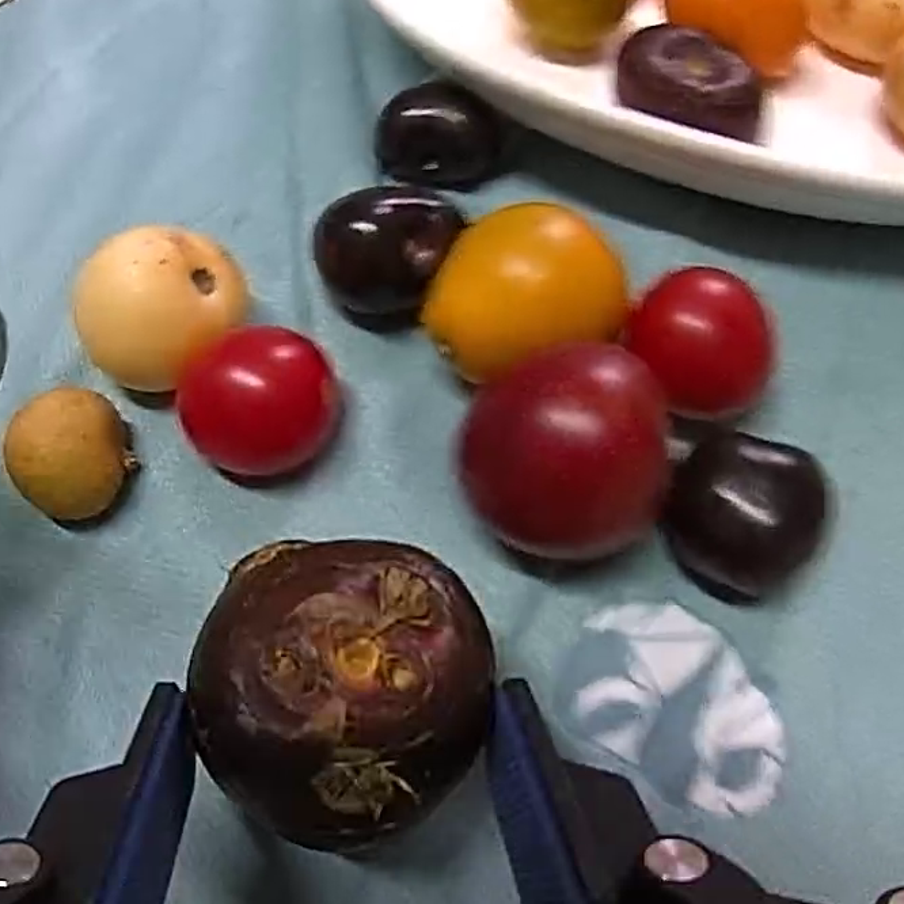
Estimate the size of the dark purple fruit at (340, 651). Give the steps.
Actual span ≈ 4.4 cm
Edges: (340, 540), (340, 850)
Span in the image = 850 - 540 = 310 px
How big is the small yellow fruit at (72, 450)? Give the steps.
Actual span ≈ 2.6 cm
Edges: (19, 491), (120, 416)
Span in the image = √((120 - 19)² + (491 - 416)²) = 126 px
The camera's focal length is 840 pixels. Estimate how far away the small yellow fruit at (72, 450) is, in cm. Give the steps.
Depth = focal length × actual span / span in the image = 840 × 2.6 / 126 = 17.3 cm
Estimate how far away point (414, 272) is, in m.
0.17
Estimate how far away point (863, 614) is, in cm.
13.7
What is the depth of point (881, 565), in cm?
14.0
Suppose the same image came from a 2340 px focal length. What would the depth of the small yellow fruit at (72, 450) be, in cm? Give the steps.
Depth = focal length × actual span / span in the image = 2340 × 2.6 / 126 = 48.3 cm
